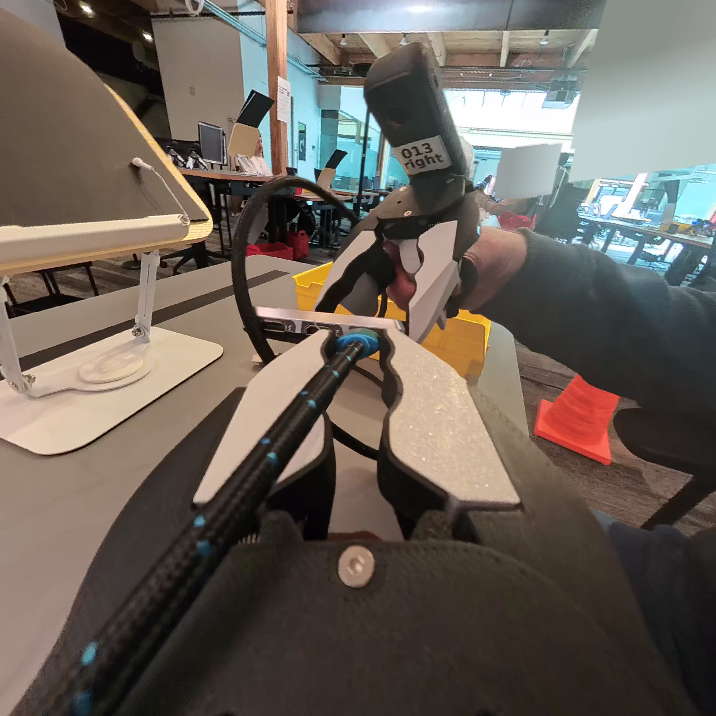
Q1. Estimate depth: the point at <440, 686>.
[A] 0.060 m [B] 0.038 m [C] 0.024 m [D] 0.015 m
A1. [B] 0.038 m

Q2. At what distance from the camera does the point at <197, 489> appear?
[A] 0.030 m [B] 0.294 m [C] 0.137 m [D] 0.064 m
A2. [D] 0.064 m

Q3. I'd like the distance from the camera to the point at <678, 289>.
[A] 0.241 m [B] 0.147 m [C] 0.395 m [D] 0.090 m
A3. [A] 0.241 m

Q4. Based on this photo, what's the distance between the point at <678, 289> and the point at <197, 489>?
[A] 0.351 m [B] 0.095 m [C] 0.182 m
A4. [A] 0.351 m

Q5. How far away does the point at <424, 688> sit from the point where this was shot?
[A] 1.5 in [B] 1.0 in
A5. [A] 1.5 in

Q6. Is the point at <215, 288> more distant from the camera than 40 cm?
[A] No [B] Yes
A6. [B] Yes

